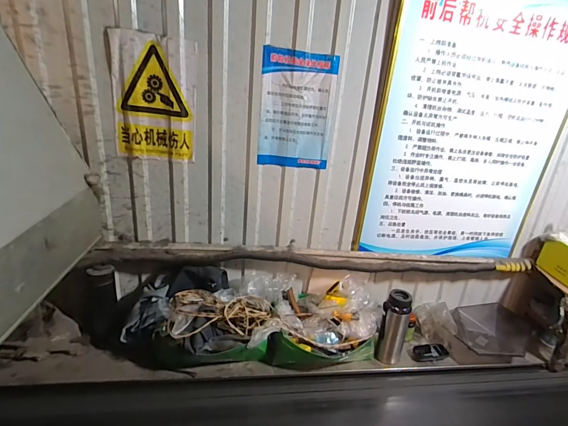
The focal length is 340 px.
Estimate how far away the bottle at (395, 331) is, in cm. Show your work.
Endpoints: (401, 289), (387, 365)
True size ~ 23.0 cm
Size in pixels = sqrt((401 - 387)**2 + (365 - 289)**2) = 77 px
Distance = focal length * true size / size in pixels = 340 * 23.0 / 77 = 101.6 cm
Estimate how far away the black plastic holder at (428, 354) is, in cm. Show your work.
Endpoints: (411, 353), (448, 352)
True size ~ 11.6 cm
Size in pixels = sqrt((448 - 411)**2 + (353 - 352)**2) = 37 px
Distance = focal length * true size / size in pixels = 340 * 11.6 / 37 = 106.6 cm
